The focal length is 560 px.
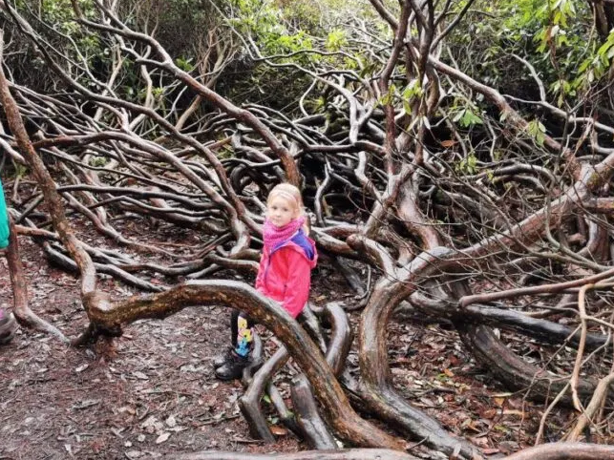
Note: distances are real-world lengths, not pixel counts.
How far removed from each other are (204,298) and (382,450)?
3.41 feet

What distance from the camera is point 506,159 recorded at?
5107mm

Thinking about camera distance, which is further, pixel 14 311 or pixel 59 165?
pixel 59 165

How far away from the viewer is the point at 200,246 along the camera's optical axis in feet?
18.5

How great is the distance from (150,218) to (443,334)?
3.40 m

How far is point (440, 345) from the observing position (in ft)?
14.7

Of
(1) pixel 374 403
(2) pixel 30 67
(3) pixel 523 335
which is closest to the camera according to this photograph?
(1) pixel 374 403

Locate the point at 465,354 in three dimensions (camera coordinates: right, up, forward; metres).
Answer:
(1.17, -0.92, 4.34)

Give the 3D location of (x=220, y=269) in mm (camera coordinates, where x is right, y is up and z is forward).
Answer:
(-765, -338, 4840)

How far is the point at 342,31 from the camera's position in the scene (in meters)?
8.43

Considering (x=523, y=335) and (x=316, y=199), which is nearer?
(x=523, y=335)

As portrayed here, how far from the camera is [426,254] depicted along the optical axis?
3737 millimetres

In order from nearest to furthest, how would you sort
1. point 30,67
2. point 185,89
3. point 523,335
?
point 523,335, point 30,67, point 185,89

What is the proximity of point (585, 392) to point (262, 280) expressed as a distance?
1.96m

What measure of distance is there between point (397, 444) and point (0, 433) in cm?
191

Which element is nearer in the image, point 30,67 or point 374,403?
point 374,403

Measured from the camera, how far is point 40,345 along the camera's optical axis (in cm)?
339

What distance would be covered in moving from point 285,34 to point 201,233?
412 centimetres

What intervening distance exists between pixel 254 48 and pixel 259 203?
3630 millimetres

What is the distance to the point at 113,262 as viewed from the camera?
449 centimetres

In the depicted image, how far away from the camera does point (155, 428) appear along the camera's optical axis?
293 centimetres

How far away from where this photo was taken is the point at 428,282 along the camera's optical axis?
410 centimetres

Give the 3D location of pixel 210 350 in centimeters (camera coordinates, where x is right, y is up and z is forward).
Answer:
(-66, -81, 377)
